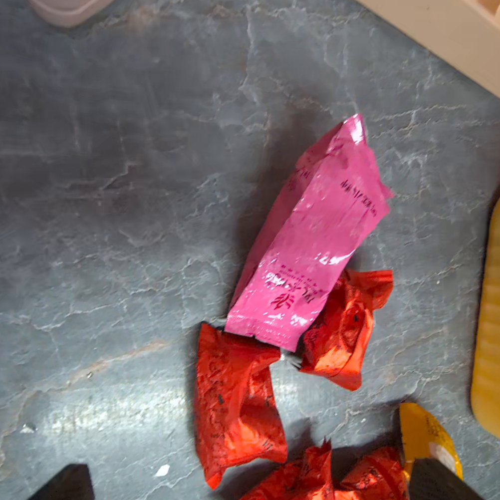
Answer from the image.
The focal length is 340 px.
how far is the pink tea bag at x=306, y=239 in front of gripper along the direction its pointing
Use a full sentence.
Answer:
The remaining forward travel before the fingers are even with the pink tea bag at x=306, y=239 is 0.112 m.
L/R offset to the pink tea bag at x=306, y=239 from the tips? Use a full sentence.
Answer:
The left-right offset of the pink tea bag at x=306, y=239 with respect to the end effector is 0.030 m right.
In the wrist cam, what up/down offset separates the end effector's pointing axis from the pink tea bag at x=306, y=239? Use a full sentence.
Answer:
The tool-frame vertical offset from the gripper line to the pink tea bag at x=306, y=239 comes out to 0.027 m up.
